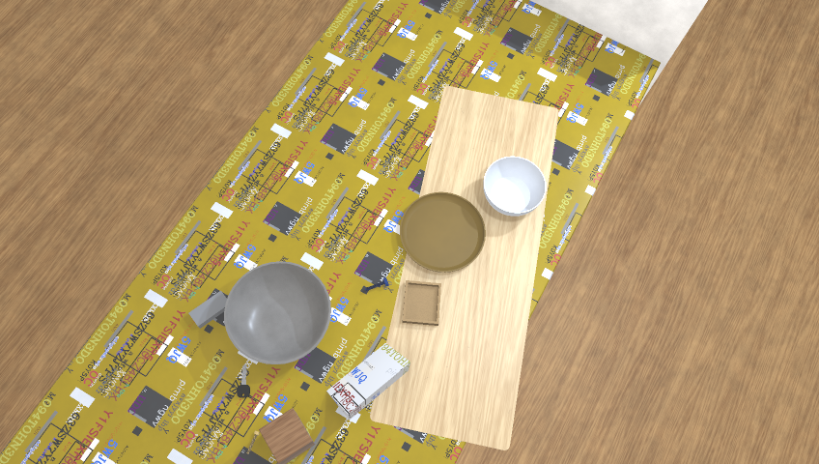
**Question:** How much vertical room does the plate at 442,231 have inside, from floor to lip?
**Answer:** 1.1 cm.

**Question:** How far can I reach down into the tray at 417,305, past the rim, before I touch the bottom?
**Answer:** 0.8 cm.

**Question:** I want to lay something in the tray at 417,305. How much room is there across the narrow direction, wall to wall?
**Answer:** 5.1 cm.

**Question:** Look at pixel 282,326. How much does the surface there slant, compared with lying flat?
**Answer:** 0°.

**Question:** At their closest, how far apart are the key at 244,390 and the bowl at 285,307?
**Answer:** 2.8 cm.

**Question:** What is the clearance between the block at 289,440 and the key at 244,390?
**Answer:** 6.1 cm.

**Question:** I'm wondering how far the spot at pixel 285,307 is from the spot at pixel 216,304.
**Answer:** 10.8 cm.

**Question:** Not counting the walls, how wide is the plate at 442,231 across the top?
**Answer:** 14.1 cm.

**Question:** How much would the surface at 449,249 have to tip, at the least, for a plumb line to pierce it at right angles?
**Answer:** 0°.

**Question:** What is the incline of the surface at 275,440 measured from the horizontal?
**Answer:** 0°.

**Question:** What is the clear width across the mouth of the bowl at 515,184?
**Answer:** 10.3 cm.

